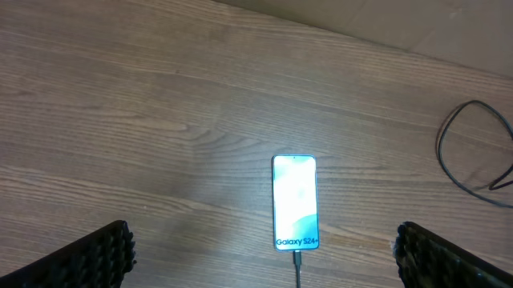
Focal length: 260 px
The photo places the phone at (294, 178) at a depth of 18 inches.
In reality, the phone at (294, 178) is 3 inches wide.
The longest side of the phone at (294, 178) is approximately 6 inches.
